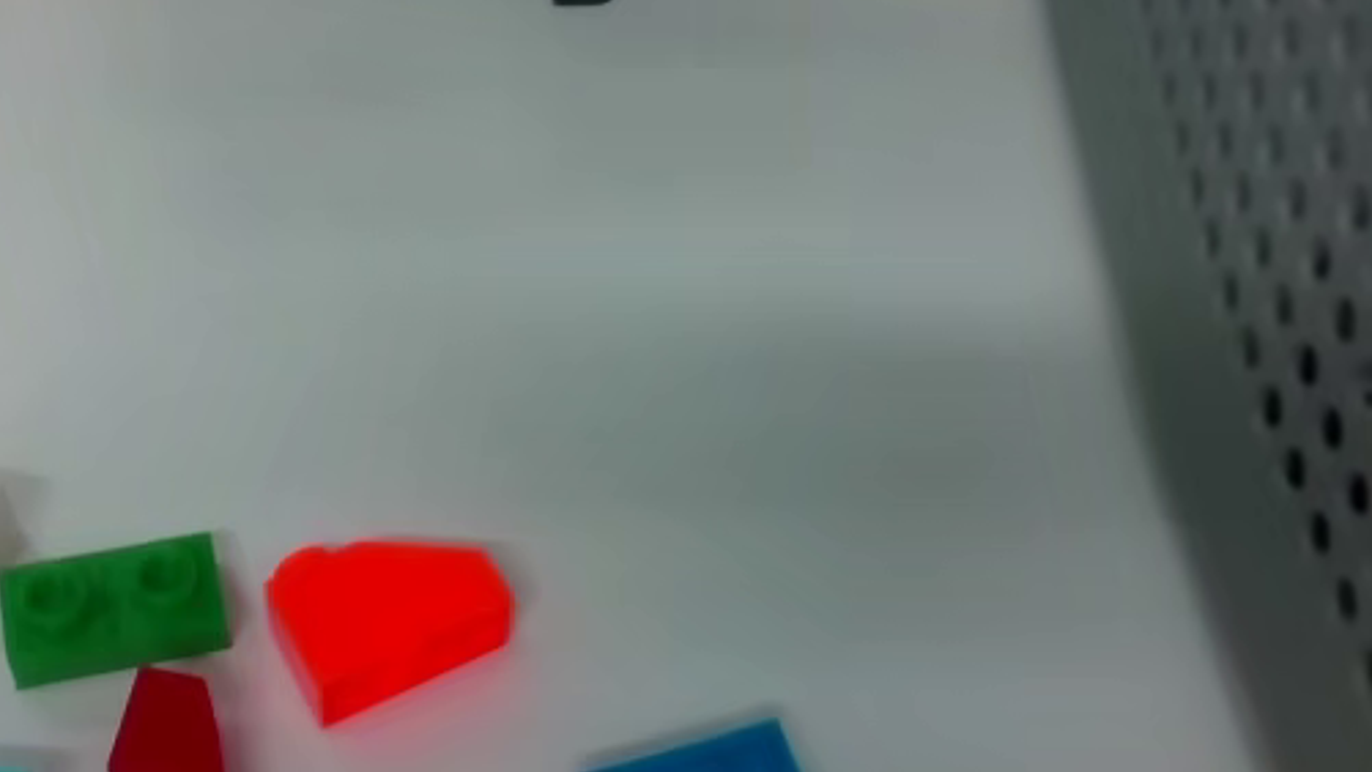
* **required jaw opening for the green block at (130, 606):** 1.7 cm
* **the green block at (130, 606) overall length:** 3.0 cm
* **the green block at (130, 606) depth value:** 23.6 cm
